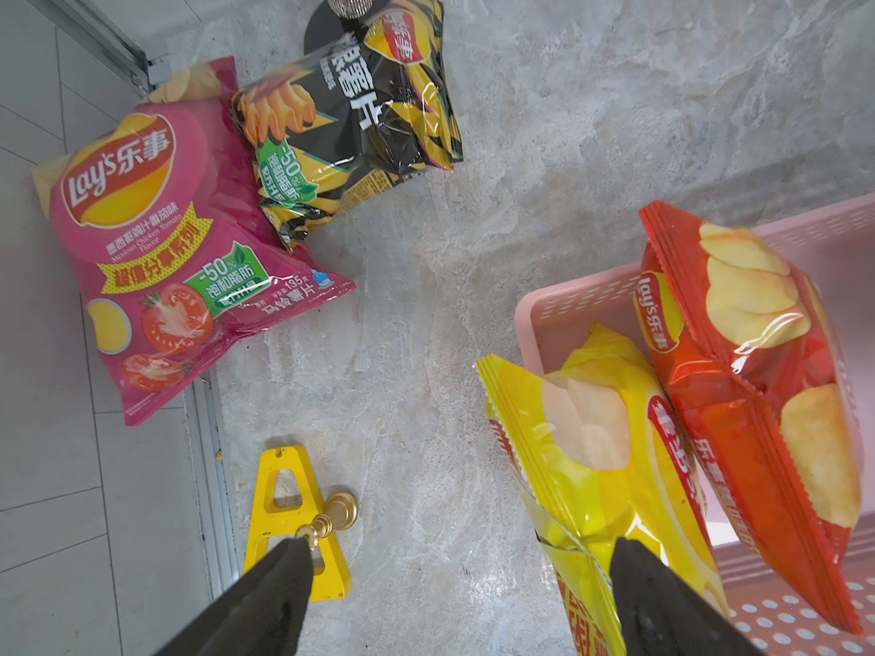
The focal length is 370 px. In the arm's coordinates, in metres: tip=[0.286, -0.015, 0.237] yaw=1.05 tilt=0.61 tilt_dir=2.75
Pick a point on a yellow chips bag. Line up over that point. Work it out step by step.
Yellow chips bag: pixel (588, 454)
Where the gripper would land: (485, 441)
Gap right in the picture ≈ 0.045 m
Gap up in the picture ≈ 0.016 m (measured parallel to the ground, though from here the point appears below the landing spot)
Picture right, in the arm's axes = (cos(yaw), sin(yaw)) = (cos(1.05), sin(1.05)) = (0.498, 0.867)
Picture up, in the arm's axes = (-sin(yaw), cos(yaw)) = (-0.867, 0.498)
Move = gap right × picture right + gap up × picture up = 0.045 × (0.498, 0.867) + 0.016 × (-0.867, 0.498) = (0.009, 0.047) m
Target = tip + move = (0.286, -0.015) + (0.009, 0.047) = (0.295, 0.032) m
Length of the move = √(0.009² + 0.047²) = 0.048 m
Lined up before moving (within 0.02 m)? 0.048 ≥ 0.02, so no
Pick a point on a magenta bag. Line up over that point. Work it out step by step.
Magenta bag: pixel (161, 239)
Where the gripper would land: (485, 441)
Gap right in the picture ≈ -0.240 m
Gap up in the picture ≈ 0.149 m
Picture right, in the arm's axes = (cos(yaw), sin(yaw)) = (cos(1.05), sin(1.05)) = (0.498, 0.867)
Picture up, in the arm's axes = (-sin(yaw), cos(yaw)) = (-0.867, 0.498)
Move = gap right × picture right + gap up × picture up = -0.240 × (0.498, 0.867) + 0.149 × (-0.867, 0.498) = (-0.249, -0.134) m
Target = tip + move = (0.286, -0.015) + (-0.249, -0.134) = (0.037, -0.149) m
Length of the move = √((-0.249)² + (-0.134)²) = 0.283 m
Lined up before moving (within 0.02 m)? 0.283 ≥ 0.02, so no
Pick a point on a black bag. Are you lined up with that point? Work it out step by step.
Black bag: pixel (349, 112)
Where the gripper would land: (485, 441)
Gap right in the picture ≈ -0.096 m
Gap up in the picture ≈ 0.236 m
Picture right, in the arm's axes = (cos(yaw), sin(yaw)) = (cos(1.05), sin(1.05)) = (0.498, 0.867)
Picture up, in the arm's axes = (-sin(yaw), cos(yaw)) = (-0.867, 0.498)
Move = gap right × picture right + gap up × picture up = -0.096 × (0.498, 0.867) + 0.236 × (-0.867, 0.498) = (-0.252, 0.034) m
Target = tip + move = (0.286, -0.015) + (-0.252, 0.034) = (0.034, 0.019) m
Length of the move = √((-0.252)² + 0.034²) = 0.254 m
Lined up (within 0.02 m)? 0.254 ≥ 0.02, so no
